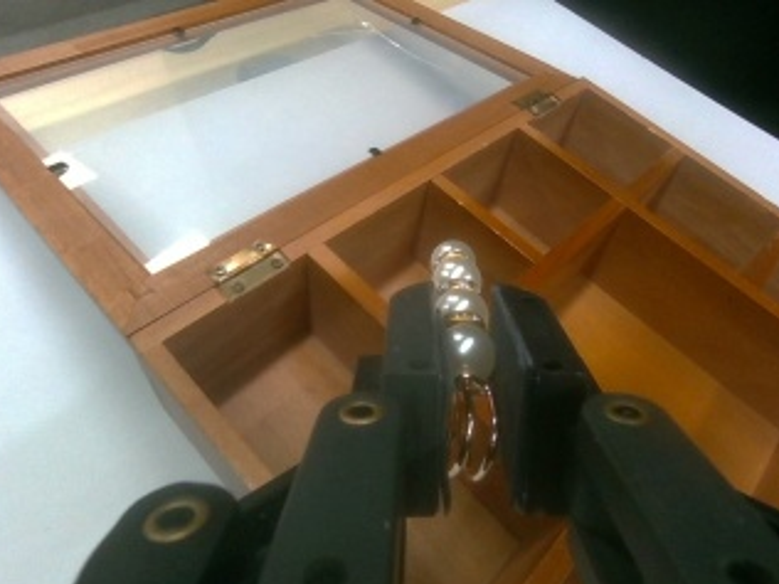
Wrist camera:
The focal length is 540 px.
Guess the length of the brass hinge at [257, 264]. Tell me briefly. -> Roughly 24mm.
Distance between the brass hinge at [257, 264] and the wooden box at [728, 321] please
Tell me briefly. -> ~197mm
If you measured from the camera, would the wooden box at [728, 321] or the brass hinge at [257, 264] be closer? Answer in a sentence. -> The brass hinge is nearer the lens.
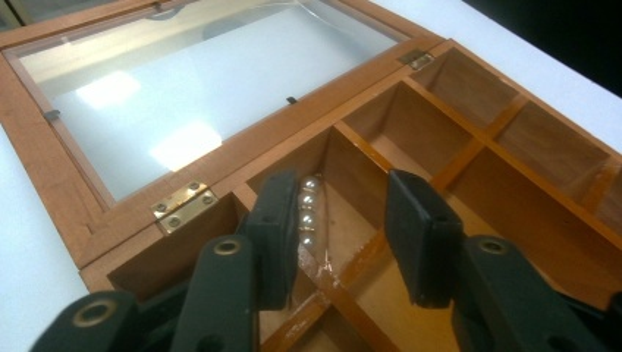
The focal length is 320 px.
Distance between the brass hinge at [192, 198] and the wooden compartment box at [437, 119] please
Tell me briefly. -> ~147mm
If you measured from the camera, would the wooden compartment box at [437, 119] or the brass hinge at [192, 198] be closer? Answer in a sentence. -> The brass hinge is nearer the lens.
